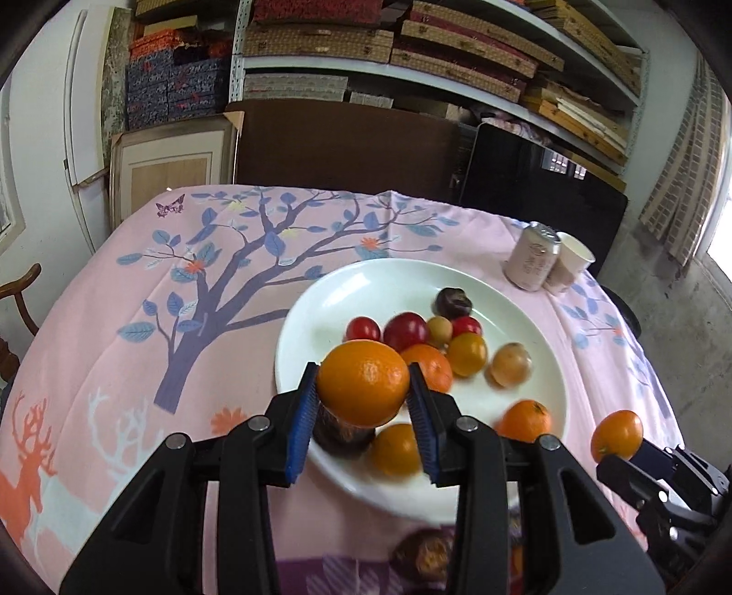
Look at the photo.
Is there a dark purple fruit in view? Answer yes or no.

yes

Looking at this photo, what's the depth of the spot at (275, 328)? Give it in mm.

243

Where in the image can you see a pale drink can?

(533, 262)

